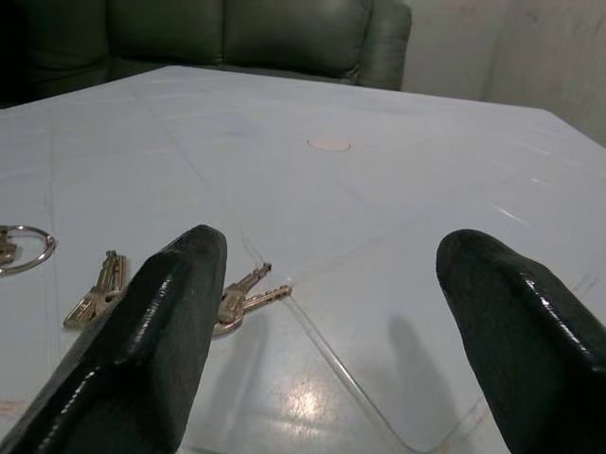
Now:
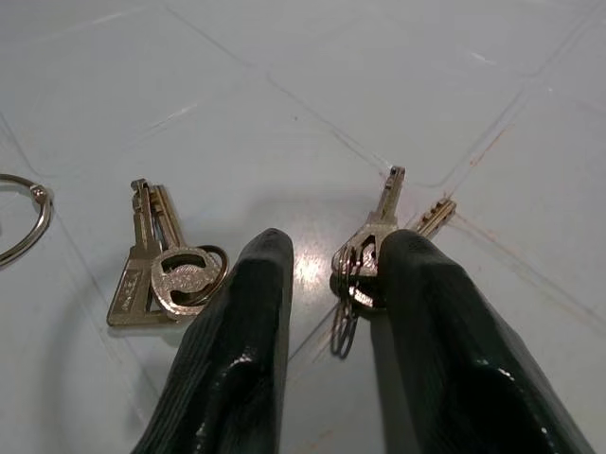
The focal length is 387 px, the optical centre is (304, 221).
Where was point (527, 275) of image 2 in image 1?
[313, 335]
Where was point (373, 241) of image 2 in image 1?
[226, 298]
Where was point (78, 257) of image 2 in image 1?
[54, 277]
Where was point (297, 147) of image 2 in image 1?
hidden
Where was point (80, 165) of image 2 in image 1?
[80, 231]
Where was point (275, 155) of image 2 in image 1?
hidden
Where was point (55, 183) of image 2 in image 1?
[61, 238]
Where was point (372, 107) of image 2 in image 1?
[277, 229]
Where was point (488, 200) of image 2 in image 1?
[317, 292]
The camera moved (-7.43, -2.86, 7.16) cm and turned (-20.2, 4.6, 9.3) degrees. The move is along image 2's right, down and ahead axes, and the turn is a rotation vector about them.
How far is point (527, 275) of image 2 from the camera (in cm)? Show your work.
In image 1: (313, 335)
Lens distortion: small
Corrected for the turn = (313, 335) rotated by (20.2, -4.6, -9.3) degrees = (289, 196)
Shift in x = 289 - 527 = -238 px
Pixels from centre = 289 - 304 = -15 px
Depth = (focal length * move right - pixels from centre * move ahead) / shift = (387 * (-7.43) - (-15) * 7.16) / (-238) = (-2875.41 - (-107.4)) / (-238) = -2768.01 / (-238) = 11.6 cm
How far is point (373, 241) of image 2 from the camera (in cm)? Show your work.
In image 1: (226, 298)
Lens distortion: small
Corrected for the turn = (226, 298) rotated by (20.2, -4.6, -9.3) degrees = (197, 175)
Shift in x = 197 - 373 = -176 px
Pixels from centre = 197 - 304 = -107 px
Depth = (focal length * move right - pixels from centre * move ahead) / shift = (387 * (-7.43) - (-107) * 7.16) / (-176) = (-2875.41 - (-766.12)) / (-176) = -2109.29 / (-176) = 12.0 cm
